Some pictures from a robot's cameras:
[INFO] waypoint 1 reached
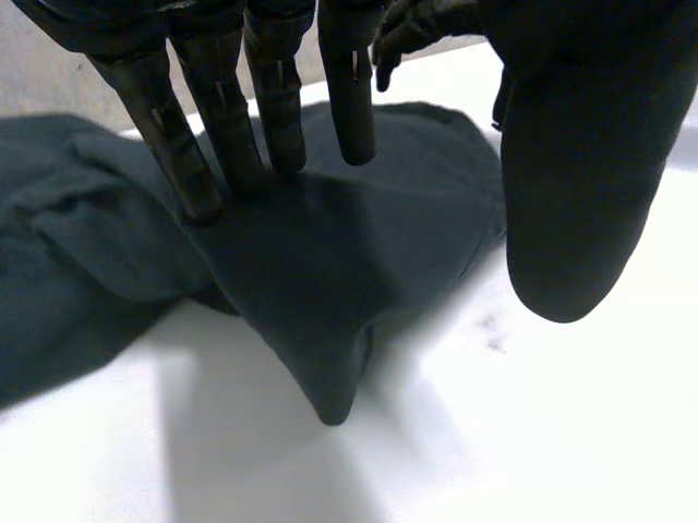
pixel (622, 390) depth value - 19.3 centimeters
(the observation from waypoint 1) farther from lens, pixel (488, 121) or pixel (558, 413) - pixel (488, 121)
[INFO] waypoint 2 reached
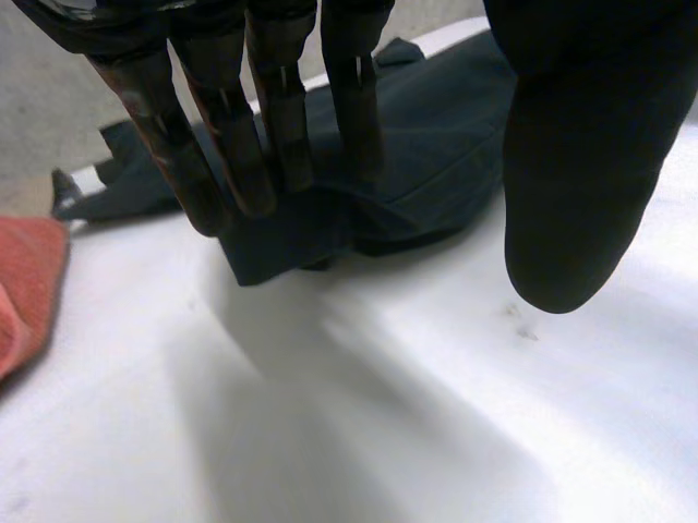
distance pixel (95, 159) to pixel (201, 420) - 61.1 centimeters
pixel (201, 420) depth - 19.6 centimeters
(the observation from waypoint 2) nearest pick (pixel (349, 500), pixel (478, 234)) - pixel (349, 500)
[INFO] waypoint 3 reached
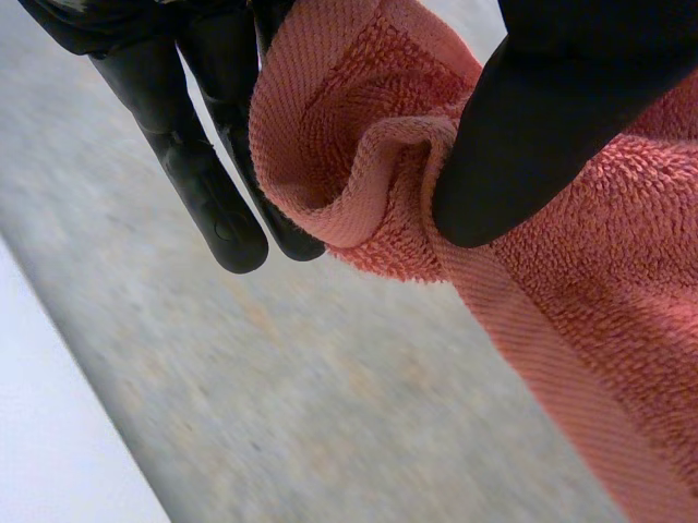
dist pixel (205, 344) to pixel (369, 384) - 21.3 centimeters
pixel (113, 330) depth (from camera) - 56.7 centimeters
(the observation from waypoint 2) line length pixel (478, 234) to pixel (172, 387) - 18.6 centimeters
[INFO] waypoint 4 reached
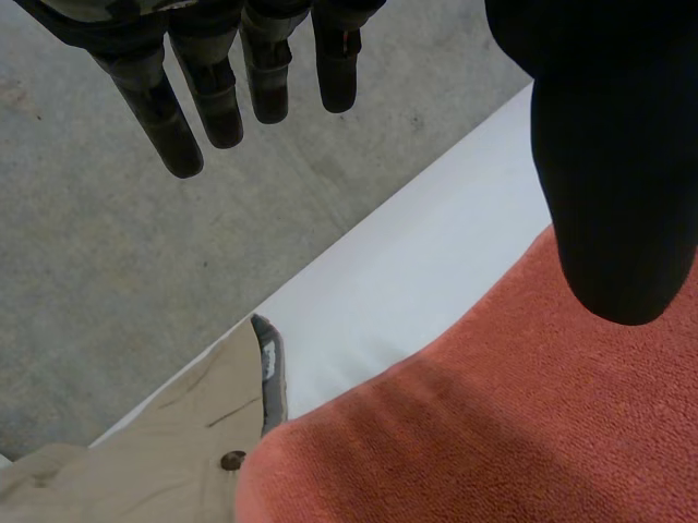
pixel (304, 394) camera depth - 36.2 centimeters
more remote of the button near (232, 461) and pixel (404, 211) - pixel (404, 211)
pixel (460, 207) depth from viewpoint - 49.6 centimeters
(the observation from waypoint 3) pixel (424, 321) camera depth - 50.3 centimeters
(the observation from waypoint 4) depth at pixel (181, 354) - 63.8 centimeters
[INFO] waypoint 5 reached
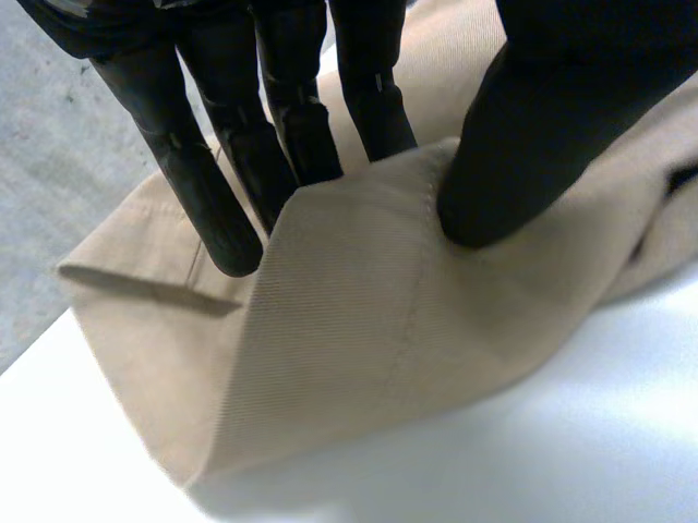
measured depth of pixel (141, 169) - 51.2 centimeters
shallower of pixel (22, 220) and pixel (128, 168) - pixel (22, 220)
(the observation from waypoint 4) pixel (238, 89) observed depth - 61.5 centimeters
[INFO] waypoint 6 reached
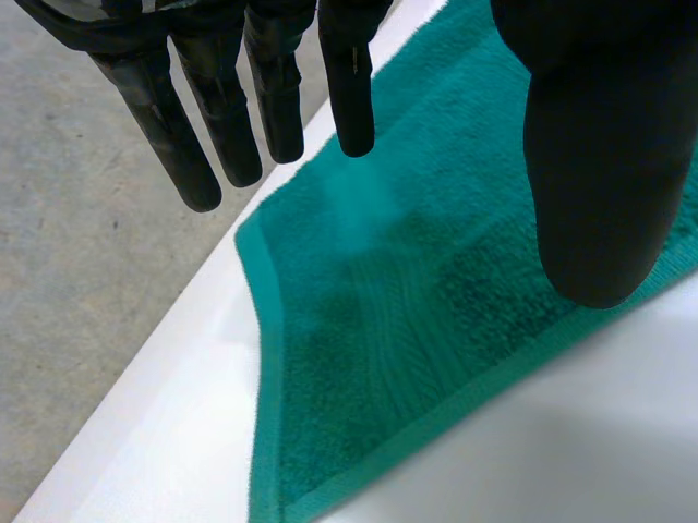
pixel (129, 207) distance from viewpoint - 46.7 centimeters
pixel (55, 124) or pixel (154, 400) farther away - pixel (55, 124)
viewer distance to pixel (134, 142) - 47.3 centimeters
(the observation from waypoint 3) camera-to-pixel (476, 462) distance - 45.5 centimeters
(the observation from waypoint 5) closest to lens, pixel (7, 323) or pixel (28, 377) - pixel (28, 377)
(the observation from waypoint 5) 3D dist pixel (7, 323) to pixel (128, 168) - 20.5 centimeters
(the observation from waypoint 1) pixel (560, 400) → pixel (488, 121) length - 33.0 centimeters
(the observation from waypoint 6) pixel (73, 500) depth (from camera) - 31.7 centimeters
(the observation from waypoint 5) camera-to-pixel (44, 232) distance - 43.8 centimeters
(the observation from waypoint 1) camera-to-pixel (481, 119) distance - 44.9 centimeters
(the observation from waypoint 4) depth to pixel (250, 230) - 65.2 centimeters
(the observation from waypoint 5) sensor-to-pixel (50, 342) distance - 37.2 centimeters
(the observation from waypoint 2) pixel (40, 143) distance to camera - 61.3 centimeters
